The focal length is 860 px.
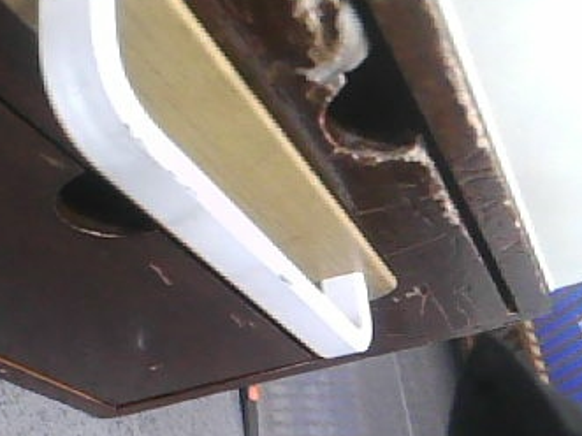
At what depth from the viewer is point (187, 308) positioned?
0.30m

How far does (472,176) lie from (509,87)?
3.5 cm

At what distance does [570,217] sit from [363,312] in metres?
0.07

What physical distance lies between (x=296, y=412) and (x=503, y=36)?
1.662 ft

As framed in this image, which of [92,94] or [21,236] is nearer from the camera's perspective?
[92,94]

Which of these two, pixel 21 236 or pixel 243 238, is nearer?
pixel 243 238

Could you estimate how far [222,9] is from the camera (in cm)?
17.2

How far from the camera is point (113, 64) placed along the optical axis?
6.03 inches

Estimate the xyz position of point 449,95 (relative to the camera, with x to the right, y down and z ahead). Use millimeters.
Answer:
(37, -29, 209)

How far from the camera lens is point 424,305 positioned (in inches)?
12.82

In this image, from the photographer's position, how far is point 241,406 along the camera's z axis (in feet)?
1.88

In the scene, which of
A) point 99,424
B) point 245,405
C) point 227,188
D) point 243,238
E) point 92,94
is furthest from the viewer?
point 245,405

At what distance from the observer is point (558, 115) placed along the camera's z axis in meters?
0.23

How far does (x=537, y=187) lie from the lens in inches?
10.38

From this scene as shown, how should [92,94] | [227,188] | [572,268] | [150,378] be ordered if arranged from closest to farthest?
[92,94] → [227,188] → [572,268] → [150,378]

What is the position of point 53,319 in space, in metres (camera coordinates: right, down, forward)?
(-0.083, 0.036, 0.296)

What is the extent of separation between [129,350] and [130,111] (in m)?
0.19

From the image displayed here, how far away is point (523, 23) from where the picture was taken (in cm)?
19.8

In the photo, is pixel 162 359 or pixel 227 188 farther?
pixel 162 359

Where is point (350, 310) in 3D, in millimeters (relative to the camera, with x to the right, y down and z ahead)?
(18, 29, 272)

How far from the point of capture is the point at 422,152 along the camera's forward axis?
0.759 ft

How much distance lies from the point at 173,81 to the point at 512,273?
16.9 cm
